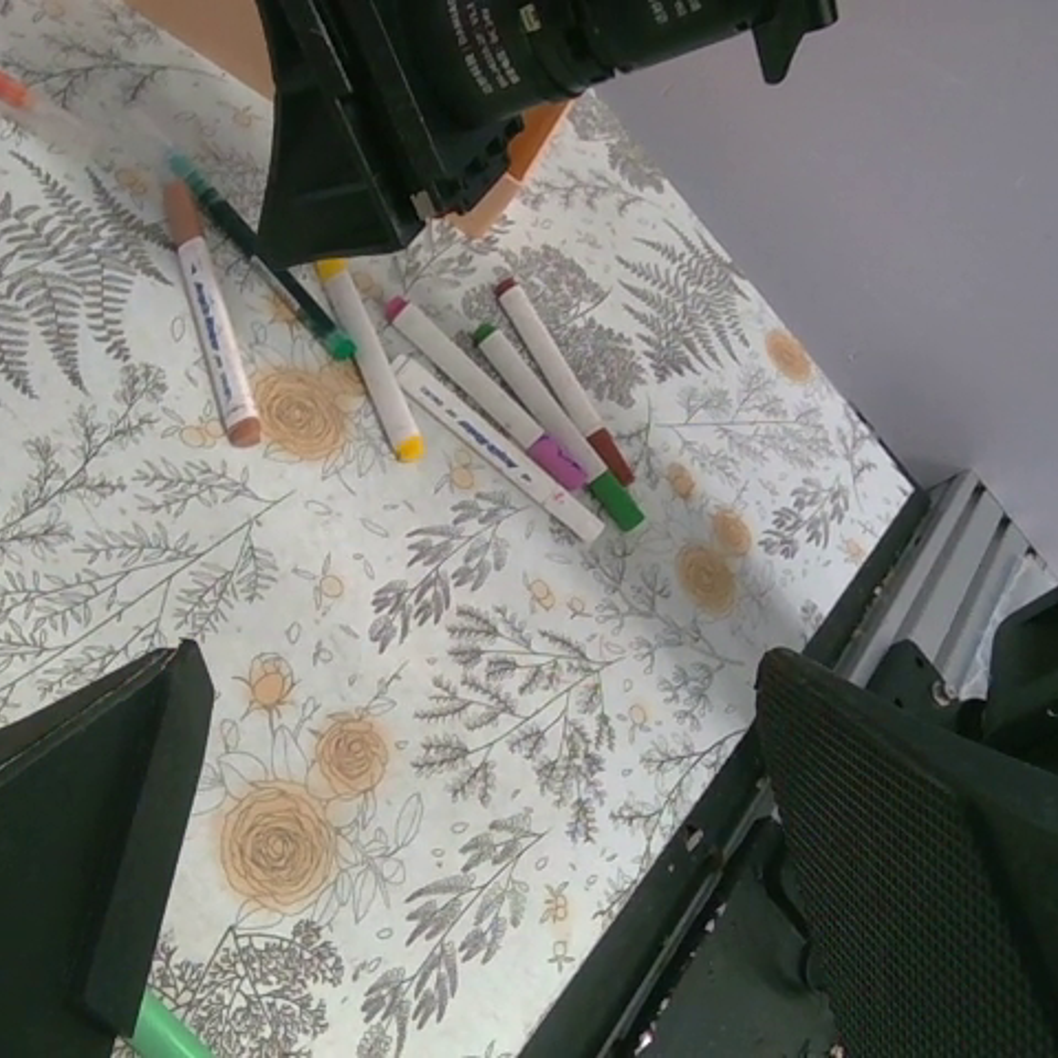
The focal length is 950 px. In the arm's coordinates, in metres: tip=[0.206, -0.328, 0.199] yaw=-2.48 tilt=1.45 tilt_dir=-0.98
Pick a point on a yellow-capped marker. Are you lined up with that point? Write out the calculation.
Yellow-capped marker: pixel (391, 402)
Spot straight below the gripper: (154, 881)
Offset right in the picture ≈ 0.059 m
Offset up in the picture ≈ 0.204 m
Picture right, in the arm's axes = (cos(yaw), sin(yaw)) = (cos(-2.48), sin(-2.48)) = (-0.789, -0.614)
Picture up, in the arm's axes = (-sin(yaw), cos(yaw)) = (0.614, -0.789)
Move = offset right * picture right + offset up * picture up = 0.059 * (-0.789, -0.614) + 0.204 * (0.614, -0.789) = (0.079, -0.197) m
Target = tip + move = (0.206, -0.328) + (0.079, -0.197) = (0.285, -0.525) m
Distance to move = sqrt(0.079^2 + (-0.197)^2) = 0.212 m
Lined up (within 0.02 m)? 0.212 >= 0.02, so no
